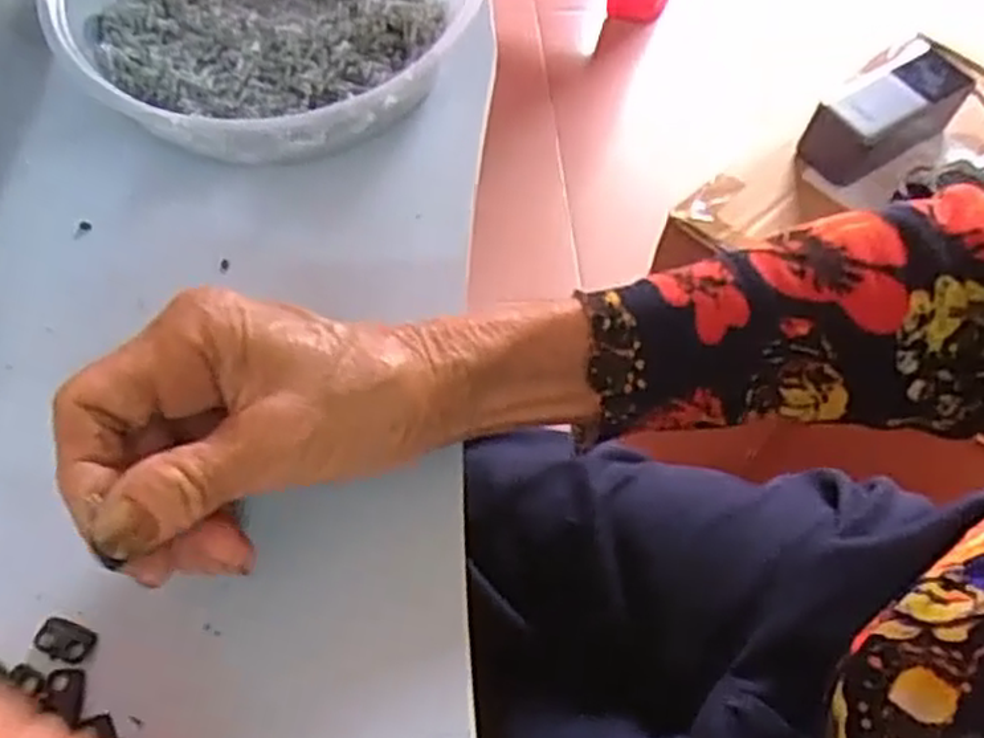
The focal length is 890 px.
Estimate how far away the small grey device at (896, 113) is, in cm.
70.2
